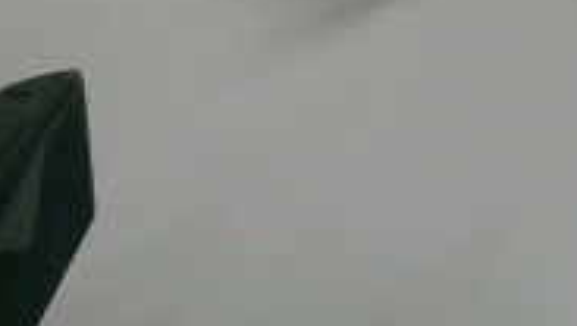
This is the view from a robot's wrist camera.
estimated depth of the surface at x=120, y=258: 0.187 metres.
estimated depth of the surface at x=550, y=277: 0.192 metres.
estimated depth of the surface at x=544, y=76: 0.253 metres.
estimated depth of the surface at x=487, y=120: 0.234 metres.
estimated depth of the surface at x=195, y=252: 0.190 metres.
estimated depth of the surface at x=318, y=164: 0.215 metres.
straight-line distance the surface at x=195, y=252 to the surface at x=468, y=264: 0.075 metres.
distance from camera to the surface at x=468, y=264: 0.193 metres.
